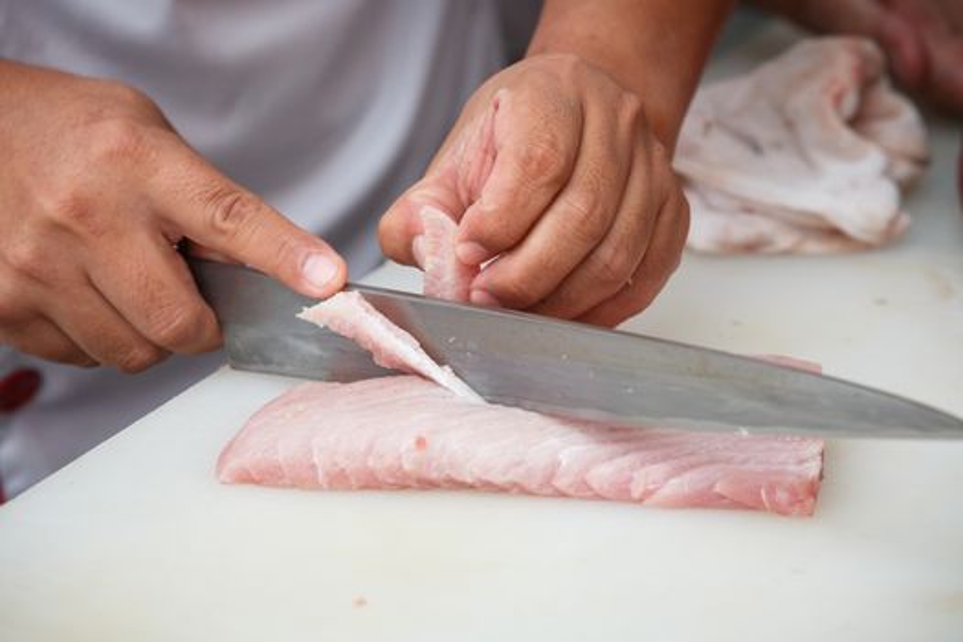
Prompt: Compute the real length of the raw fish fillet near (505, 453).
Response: 21.0 cm

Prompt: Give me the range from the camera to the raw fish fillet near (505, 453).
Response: 68.6 cm

